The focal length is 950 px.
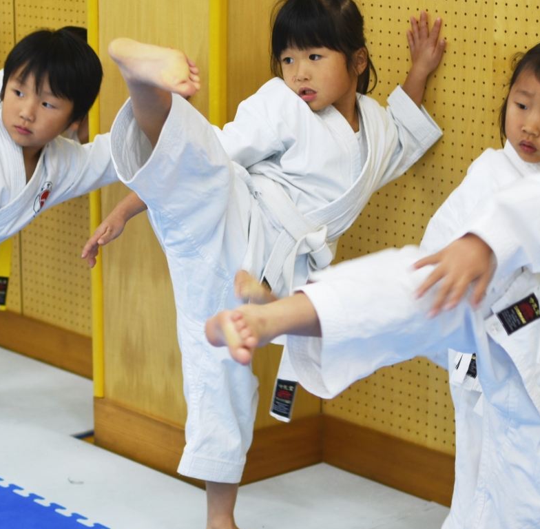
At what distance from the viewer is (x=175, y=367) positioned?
113 inches

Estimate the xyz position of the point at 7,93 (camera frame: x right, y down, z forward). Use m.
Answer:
(-0.80, -0.52, 2.91)

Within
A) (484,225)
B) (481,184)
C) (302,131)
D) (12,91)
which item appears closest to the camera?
(484,225)

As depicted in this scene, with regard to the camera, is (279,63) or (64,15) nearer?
(279,63)

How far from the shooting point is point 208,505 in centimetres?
244

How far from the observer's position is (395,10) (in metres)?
2.71

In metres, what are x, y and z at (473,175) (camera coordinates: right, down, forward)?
(0.45, -0.20, 2.09)

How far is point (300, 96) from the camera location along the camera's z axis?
244 centimetres

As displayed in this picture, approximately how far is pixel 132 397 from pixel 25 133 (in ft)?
2.92

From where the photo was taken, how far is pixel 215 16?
8.48ft

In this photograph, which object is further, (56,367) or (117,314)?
(56,367)

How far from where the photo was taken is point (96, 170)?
3.00 m

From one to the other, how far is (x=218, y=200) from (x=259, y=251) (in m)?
0.22

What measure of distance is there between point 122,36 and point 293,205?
879 mm

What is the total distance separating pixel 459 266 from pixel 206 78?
4.20 ft

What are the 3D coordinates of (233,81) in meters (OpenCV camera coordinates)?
(-0.10, -0.51, 2.66)

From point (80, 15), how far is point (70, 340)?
130 centimetres

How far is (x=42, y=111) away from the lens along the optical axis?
9.33 ft

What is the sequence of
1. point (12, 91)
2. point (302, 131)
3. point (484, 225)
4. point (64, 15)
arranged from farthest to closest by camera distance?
point (64, 15)
point (12, 91)
point (302, 131)
point (484, 225)

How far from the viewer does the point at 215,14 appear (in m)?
2.58

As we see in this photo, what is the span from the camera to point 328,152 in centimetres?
243

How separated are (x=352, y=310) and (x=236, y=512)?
4.18 feet

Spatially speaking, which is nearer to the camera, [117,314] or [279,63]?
[279,63]
